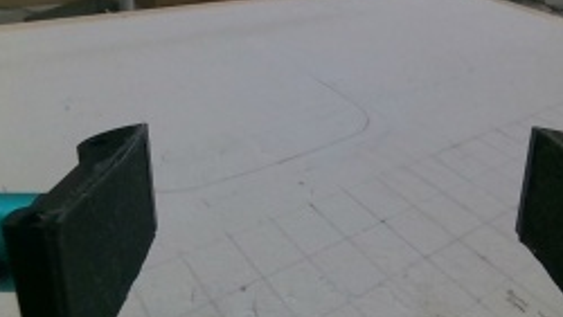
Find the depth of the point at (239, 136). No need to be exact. The point at (239, 136) is at a depth of 10in.
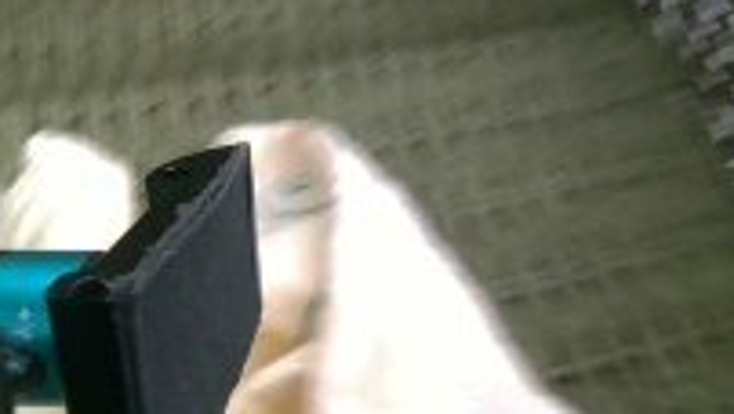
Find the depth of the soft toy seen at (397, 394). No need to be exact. The soft toy seen at (397, 394) is at a depth of 7in.
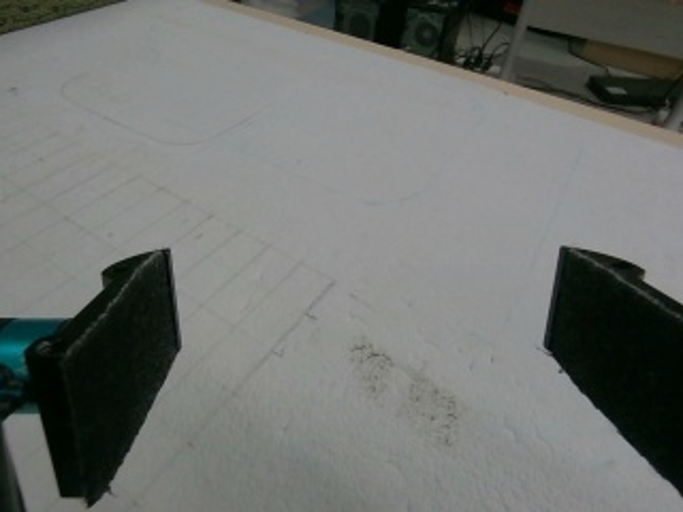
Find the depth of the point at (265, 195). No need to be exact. The point at (265, 195) is at a depth of 10in.
